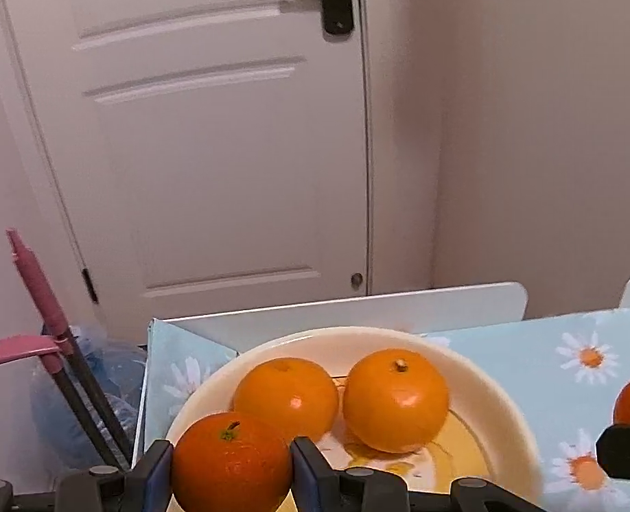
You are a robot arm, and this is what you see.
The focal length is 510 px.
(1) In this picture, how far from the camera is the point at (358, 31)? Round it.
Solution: about 42 inches
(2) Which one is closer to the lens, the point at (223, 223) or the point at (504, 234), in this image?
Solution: the point at (504, 234)
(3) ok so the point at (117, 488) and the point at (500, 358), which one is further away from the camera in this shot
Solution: the point at (500, 358)
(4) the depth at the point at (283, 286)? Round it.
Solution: about 55 inches
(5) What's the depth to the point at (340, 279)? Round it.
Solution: about 56 inches
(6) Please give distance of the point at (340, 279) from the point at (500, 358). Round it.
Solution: about 42 inches
